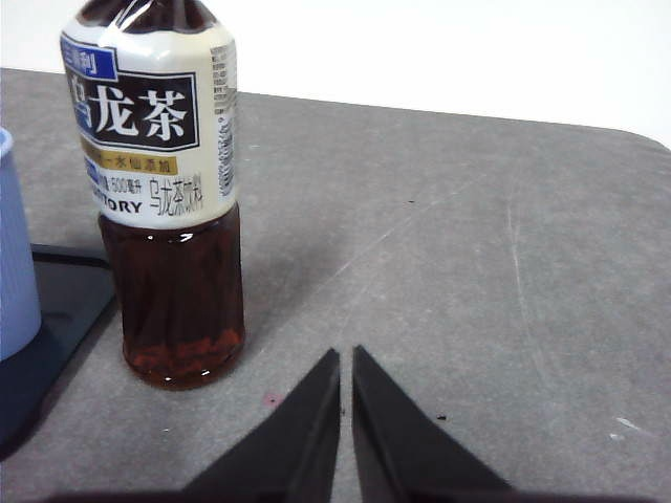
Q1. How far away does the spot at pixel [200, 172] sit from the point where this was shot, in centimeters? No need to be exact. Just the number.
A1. 19

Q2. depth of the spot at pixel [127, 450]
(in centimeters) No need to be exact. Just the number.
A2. 22

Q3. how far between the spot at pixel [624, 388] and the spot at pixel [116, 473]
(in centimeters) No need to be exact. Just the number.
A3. 27

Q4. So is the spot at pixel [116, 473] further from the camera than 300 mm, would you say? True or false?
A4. False

